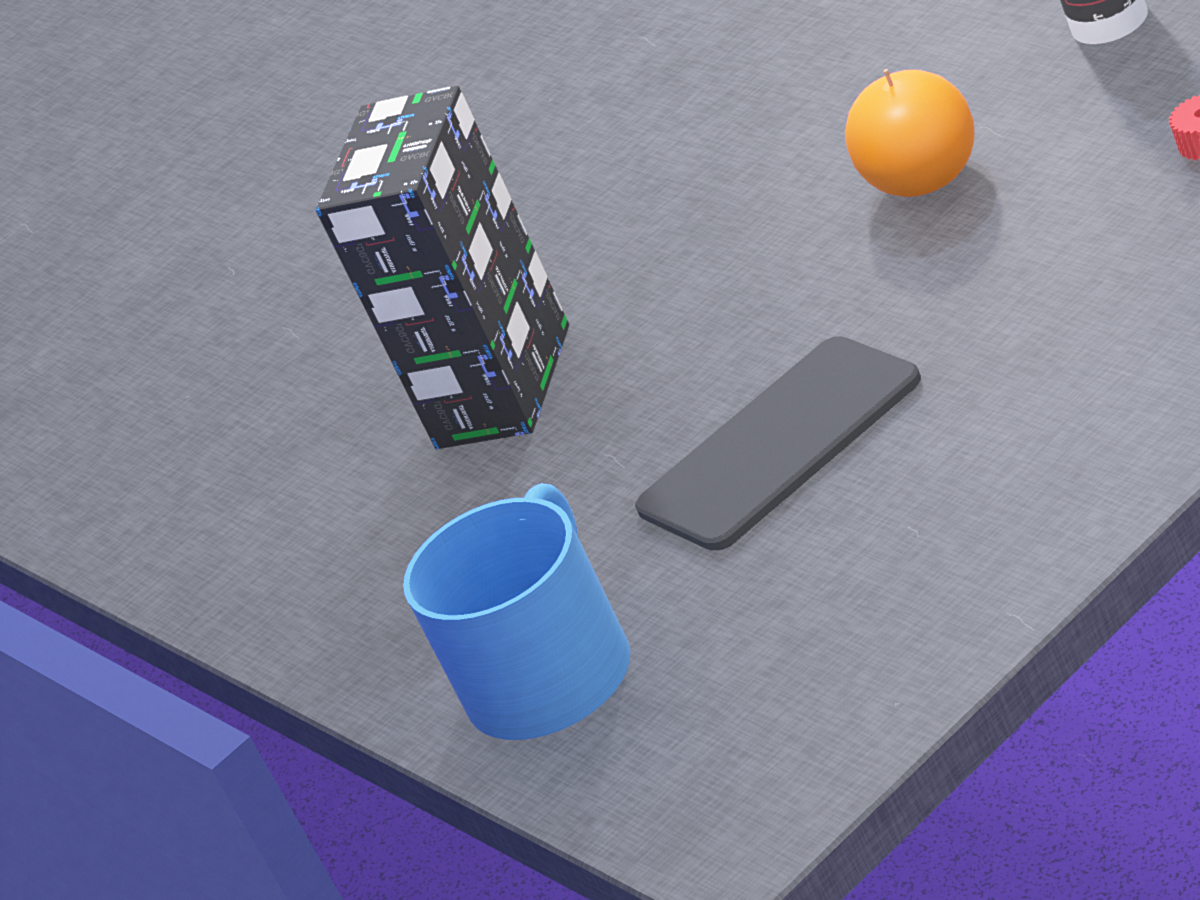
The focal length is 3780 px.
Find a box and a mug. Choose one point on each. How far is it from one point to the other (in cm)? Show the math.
Box: pixel (444, 267), depth: about 197.7 cm
Mug: pixel (528, 638), depth: about 179.9 cm
Offset across the image: about 19.1 cm
Depth offset = 197.7 - 179.9 = 17.8 cm
Distance = sqrt(offset across the image^2 + depth offset^2) = sqrt(19.1^2 + 17.8^2) = 26.1 cm
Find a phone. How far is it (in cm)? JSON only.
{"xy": [777, 442], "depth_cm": 193.6}
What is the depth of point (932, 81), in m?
2.054
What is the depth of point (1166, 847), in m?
2.561
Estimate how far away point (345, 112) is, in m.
2.403
